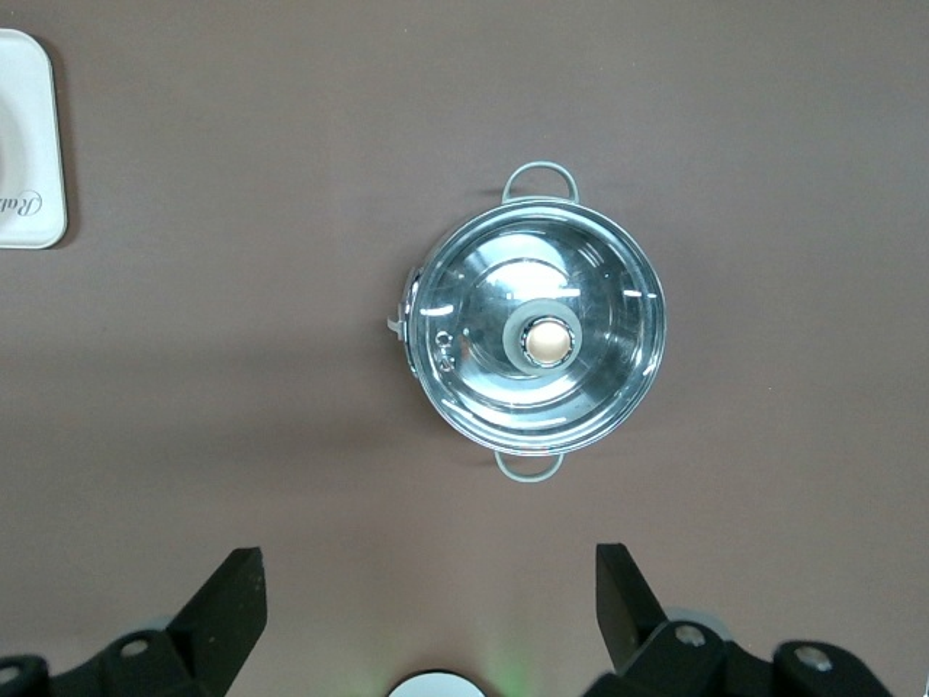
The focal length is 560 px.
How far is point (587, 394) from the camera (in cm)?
59.0
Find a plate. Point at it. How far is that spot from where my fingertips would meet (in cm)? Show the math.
Where the fingertips would meet: pixel (431, 555), depth ≈ 16.4 cm
Plate: pixel (34, 218), depth ≈ 60.8 cm
Forward = object depth - fingertip depth = 60.8 - 16.4 = 44.4 cm
Right of the fingertips ≈ -46.4 cm
Down from the fingertips ≈ -20.4 cm
Distance = sqrt(forward^2 + right^2 + down^2) = sqrt(44.4^2 + (-46.4)^2 + (-20.4)^2) = 67.4 cm
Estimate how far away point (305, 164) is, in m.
0.614
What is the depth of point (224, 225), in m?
0.622
